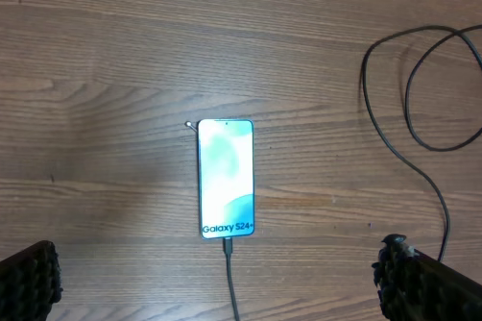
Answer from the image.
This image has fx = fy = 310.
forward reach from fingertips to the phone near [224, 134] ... 12.1 in.
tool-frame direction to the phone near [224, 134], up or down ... Down.
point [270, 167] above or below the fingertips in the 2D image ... Above.
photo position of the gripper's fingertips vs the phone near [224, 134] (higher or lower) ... Lower.
